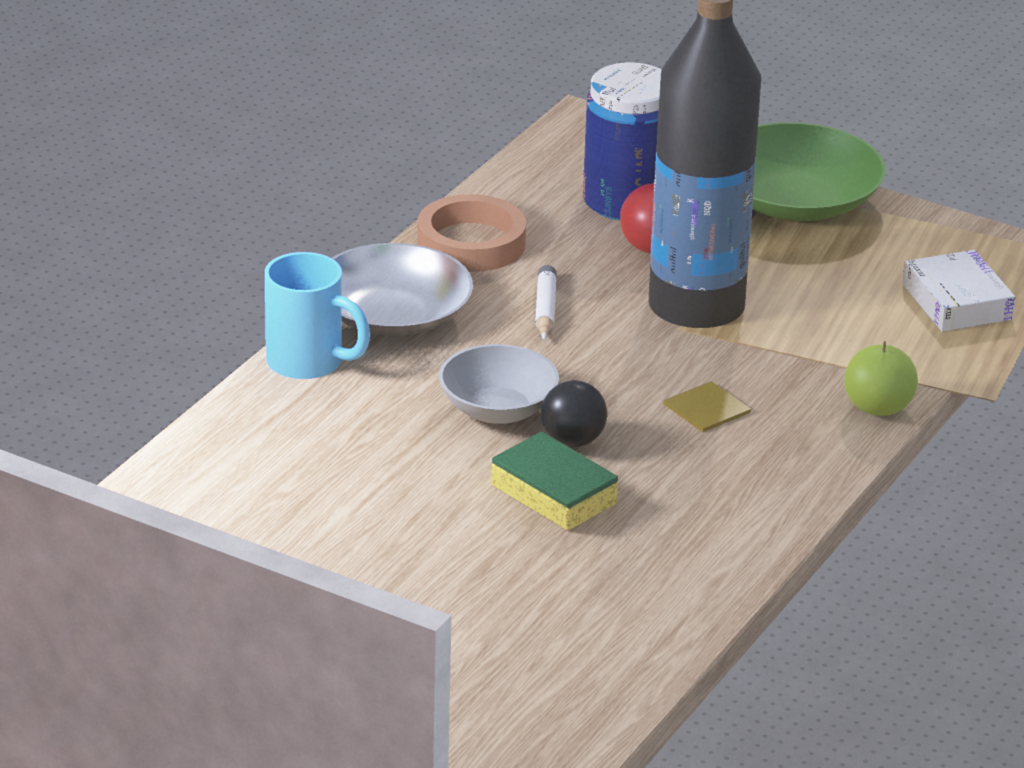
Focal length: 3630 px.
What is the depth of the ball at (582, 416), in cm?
308.0
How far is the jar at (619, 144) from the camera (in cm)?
339.7
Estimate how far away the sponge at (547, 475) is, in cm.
315.2
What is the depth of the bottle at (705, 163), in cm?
318.6
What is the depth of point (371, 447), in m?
3.088
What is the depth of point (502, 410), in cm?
308.4
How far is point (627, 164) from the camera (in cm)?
337.7
